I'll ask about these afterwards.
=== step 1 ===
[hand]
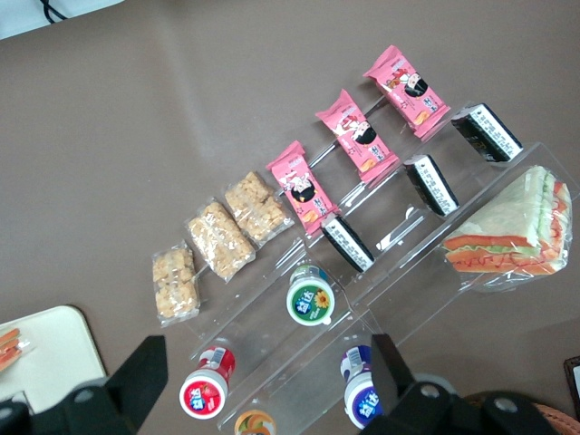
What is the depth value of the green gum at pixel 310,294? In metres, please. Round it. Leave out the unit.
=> 0.40
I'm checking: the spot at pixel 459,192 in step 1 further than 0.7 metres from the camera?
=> no
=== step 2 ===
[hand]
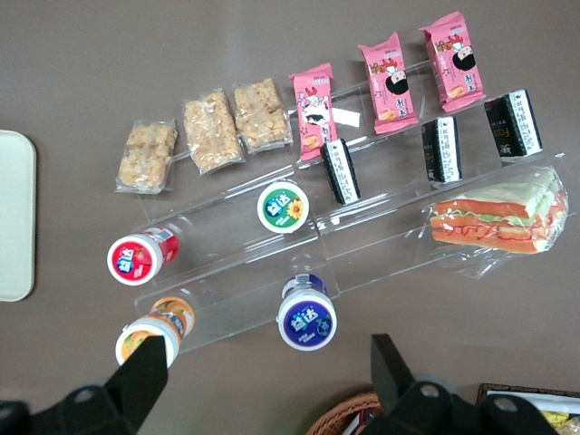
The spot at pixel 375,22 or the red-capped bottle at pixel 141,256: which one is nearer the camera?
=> red-capped bottle at pixel 141,256
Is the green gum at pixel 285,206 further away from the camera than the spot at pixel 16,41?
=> no
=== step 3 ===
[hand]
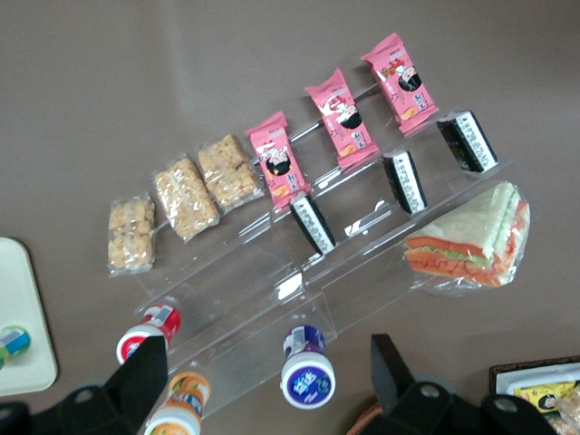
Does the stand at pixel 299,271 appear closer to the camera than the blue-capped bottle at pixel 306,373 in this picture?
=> no
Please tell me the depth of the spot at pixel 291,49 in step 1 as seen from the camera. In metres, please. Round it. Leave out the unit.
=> 0.54
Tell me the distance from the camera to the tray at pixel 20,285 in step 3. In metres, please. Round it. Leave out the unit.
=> 0.57
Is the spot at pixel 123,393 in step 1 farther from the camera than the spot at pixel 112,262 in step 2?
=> no
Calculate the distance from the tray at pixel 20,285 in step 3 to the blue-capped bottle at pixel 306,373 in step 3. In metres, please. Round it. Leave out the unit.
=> 0.51
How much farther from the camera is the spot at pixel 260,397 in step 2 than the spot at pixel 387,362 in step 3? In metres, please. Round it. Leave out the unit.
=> 0.46
